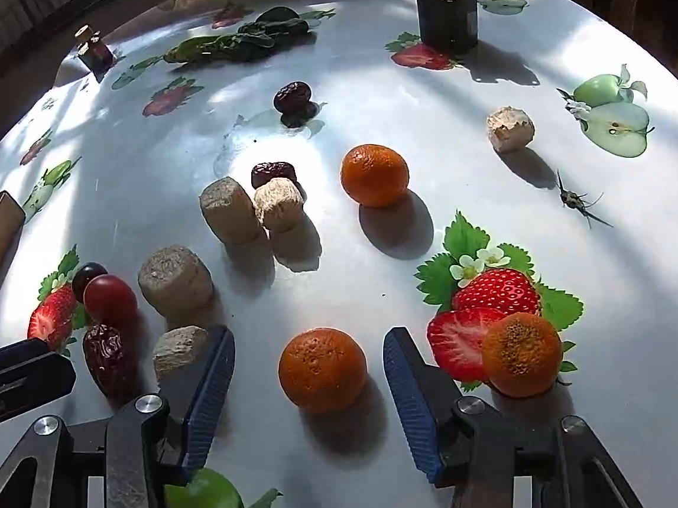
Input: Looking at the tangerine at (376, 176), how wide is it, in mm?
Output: 34 mm.
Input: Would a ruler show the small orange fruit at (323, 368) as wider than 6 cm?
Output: No.
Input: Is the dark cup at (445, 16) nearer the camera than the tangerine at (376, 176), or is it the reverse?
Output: The tangerine.
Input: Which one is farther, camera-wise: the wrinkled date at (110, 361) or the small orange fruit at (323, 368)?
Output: The wrinkled date.
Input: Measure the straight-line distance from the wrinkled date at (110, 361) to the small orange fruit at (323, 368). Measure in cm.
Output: 10.3 cm.
